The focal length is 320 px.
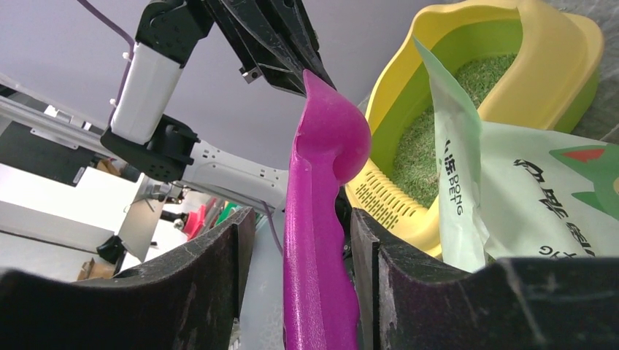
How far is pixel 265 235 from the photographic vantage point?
0.968 m

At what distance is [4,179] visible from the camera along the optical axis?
2505 millimetres

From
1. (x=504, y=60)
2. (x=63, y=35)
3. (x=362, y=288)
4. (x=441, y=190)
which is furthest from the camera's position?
(x=63, y=35)

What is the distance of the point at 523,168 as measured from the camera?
0.259 m

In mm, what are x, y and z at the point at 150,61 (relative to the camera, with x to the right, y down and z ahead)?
(-193, -131, 368)

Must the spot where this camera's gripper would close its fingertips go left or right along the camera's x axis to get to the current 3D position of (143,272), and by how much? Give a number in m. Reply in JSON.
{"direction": "left", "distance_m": 0.036}

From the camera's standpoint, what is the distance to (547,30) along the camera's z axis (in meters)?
0.315

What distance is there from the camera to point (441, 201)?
26.8 cm

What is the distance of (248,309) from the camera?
0.864 metres

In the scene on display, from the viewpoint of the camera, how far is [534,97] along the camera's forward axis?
330 mm

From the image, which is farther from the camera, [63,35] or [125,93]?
[63,35]

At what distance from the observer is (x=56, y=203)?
8.610 ft

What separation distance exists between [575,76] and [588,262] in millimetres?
398

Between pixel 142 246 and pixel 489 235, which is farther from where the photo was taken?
pixel 142 246

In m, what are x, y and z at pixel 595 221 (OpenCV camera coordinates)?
(0.218, 0.037, 0.243)

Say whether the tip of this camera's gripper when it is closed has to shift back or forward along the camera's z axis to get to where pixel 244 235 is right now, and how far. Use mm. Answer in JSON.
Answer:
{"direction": "back", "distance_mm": 19}

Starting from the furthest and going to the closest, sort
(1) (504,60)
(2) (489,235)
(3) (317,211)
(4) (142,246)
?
(4) (142,246) > (1) (504,60) > (2) (489,235) > (3) (317,211)

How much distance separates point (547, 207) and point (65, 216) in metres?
3.322

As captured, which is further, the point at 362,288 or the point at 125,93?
the point at 125,93

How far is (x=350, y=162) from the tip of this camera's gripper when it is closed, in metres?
0.050

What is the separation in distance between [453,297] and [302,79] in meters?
0.217

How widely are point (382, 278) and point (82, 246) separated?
3.481m

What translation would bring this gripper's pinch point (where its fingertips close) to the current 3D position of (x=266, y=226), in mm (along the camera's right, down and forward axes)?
(-145, 146, 839)

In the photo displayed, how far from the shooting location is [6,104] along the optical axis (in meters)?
0.763

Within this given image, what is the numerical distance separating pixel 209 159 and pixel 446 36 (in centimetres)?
44.7

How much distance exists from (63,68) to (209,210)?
0.873m

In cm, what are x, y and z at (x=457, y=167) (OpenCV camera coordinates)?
(11.2, -0.5, 24.9)
